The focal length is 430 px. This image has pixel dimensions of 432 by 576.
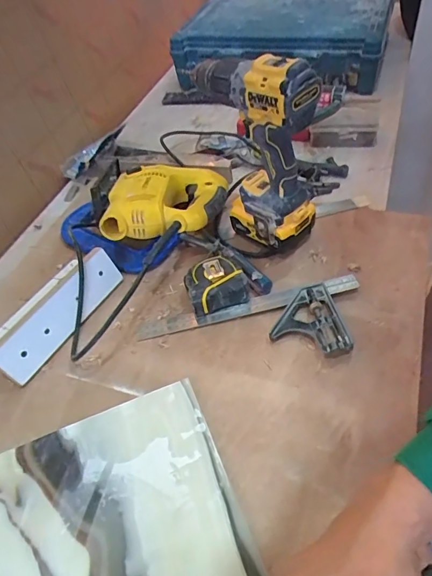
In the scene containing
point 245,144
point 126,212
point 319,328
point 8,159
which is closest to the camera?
point 319,328

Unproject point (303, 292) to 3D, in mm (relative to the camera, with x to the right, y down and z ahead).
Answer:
(119, 6, 580)

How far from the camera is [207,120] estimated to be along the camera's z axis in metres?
1.02

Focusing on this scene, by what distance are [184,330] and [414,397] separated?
292 millimetres

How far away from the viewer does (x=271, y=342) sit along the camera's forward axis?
54.9 centimetres

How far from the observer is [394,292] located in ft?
1.90

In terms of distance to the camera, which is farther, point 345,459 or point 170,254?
point 170,254

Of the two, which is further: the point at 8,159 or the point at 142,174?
the point at 8,159

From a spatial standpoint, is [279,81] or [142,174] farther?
[142,174]

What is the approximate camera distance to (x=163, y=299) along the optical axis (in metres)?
0.62

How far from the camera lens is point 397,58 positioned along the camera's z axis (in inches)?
43.34

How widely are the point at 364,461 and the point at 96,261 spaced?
1.397 feet

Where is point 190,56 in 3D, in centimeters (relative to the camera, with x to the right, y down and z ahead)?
(-6.7, -60.5, 111.2)

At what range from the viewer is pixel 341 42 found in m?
0.94

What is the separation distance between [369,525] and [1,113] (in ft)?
2.73

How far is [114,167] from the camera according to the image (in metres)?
0.76

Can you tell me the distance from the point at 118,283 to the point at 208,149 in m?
0.38

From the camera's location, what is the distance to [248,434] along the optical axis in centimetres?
47.1

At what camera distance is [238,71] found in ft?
1.70

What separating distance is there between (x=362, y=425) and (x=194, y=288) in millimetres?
267

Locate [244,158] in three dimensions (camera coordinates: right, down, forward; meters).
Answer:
(0.056, -0.258, 0.847)

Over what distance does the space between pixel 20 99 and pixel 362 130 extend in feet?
2.17

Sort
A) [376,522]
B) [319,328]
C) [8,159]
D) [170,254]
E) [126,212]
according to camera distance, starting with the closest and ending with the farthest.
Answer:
[376,522] < [319,328] < [126,212] < [170,254] < [8,159]
